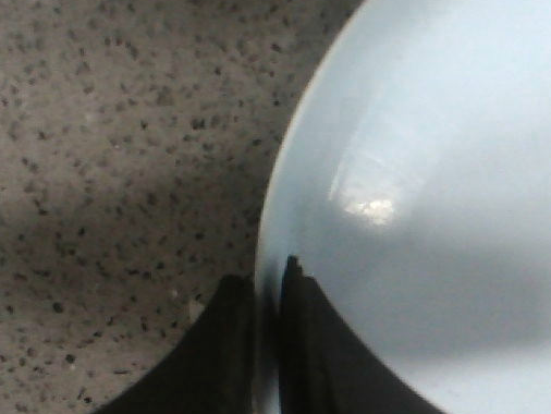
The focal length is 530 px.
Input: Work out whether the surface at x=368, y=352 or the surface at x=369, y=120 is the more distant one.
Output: The surface at x=369, y=120.
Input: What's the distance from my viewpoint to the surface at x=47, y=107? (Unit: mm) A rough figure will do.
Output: ~122 millimetres.
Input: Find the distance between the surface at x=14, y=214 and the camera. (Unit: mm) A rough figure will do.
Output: ~126 millimetres.
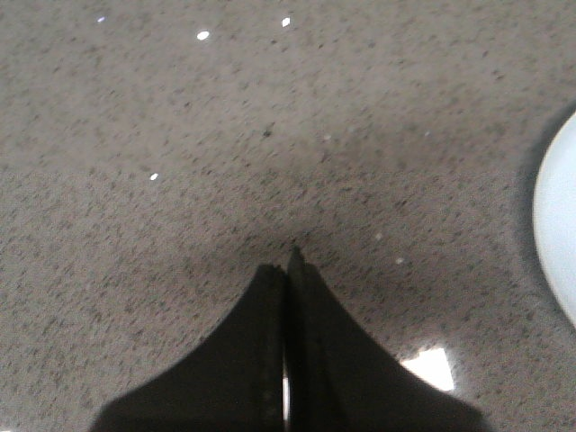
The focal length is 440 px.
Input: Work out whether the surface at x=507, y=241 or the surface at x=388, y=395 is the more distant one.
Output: The surface at x=507, y=241.
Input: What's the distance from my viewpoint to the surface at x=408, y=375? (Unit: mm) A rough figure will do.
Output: ~70 millimetres.
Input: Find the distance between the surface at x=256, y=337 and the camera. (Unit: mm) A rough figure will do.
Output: ~81 millimetres.
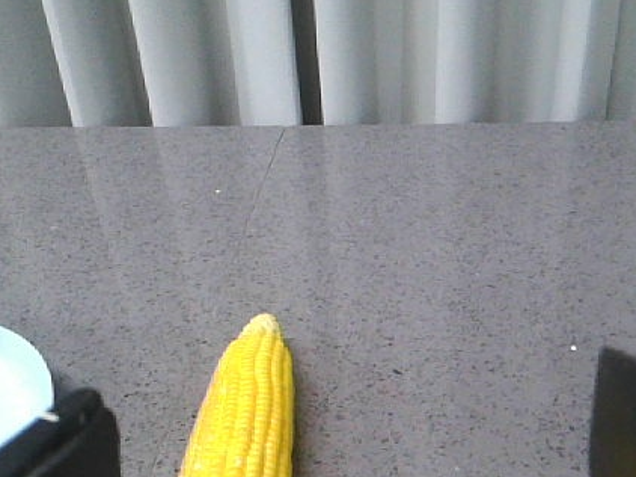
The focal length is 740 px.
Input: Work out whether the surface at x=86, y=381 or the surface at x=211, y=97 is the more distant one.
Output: The surface at x=211, y=97.
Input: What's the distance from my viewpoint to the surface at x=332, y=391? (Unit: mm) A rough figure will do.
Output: ~425 millimetres.
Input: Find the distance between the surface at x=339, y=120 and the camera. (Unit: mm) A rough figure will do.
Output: ~762 millimetres.
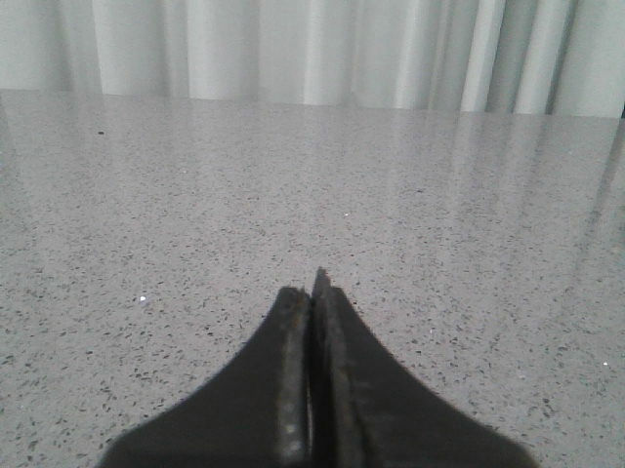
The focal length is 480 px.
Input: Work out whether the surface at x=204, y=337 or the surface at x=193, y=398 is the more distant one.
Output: The surface at x=204, y=337.
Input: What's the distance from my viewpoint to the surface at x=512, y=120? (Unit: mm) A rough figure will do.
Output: ~682 millimetres.
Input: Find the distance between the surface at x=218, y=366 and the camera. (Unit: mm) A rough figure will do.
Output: ~212 millimetres.
